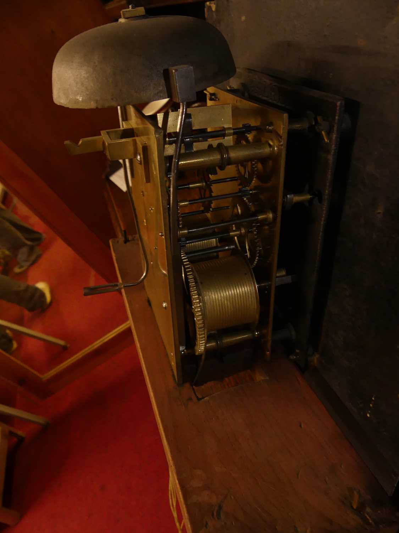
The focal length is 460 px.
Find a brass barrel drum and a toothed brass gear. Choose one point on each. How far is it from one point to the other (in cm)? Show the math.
Brass barrel drum: pixel (223, 296), depth ≈ 35.5 cm
Toothed brass gear: pixel (195, 307), depth ≈ 34.8 cm
Offset across the image ≈ 2.2 cm
Depth offset = 35.5 - 34.8 = 0.7 cm
Distance = √(offset across the image² + depth offset²) = √(2.2² + 0.7²) = 2.3 cm
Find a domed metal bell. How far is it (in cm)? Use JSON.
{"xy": [137, 60], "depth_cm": 26.7}
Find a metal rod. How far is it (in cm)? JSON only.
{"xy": [174, 181], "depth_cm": 29.2}
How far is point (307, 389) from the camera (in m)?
0.384
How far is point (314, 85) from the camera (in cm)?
32.2
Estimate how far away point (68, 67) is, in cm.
28.3
